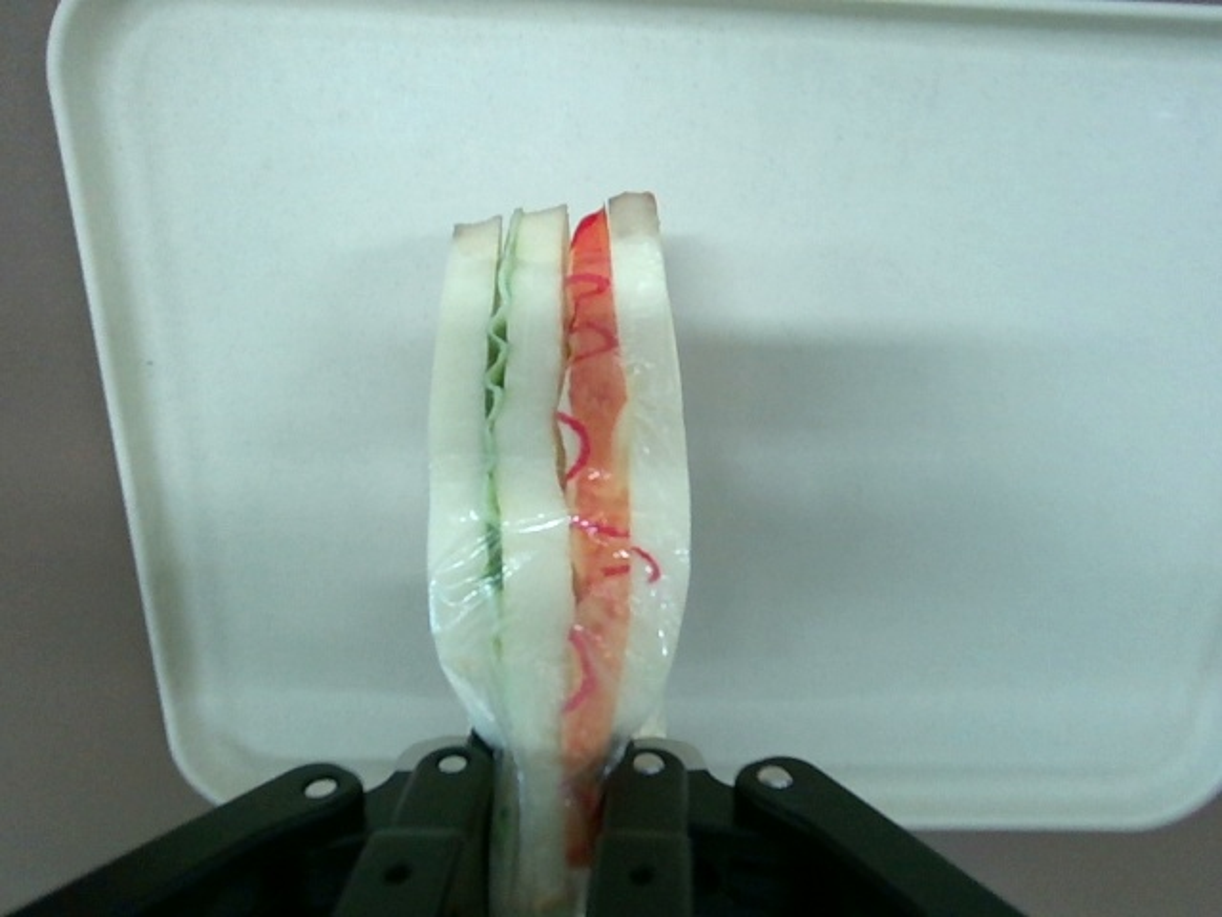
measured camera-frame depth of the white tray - 22 cm
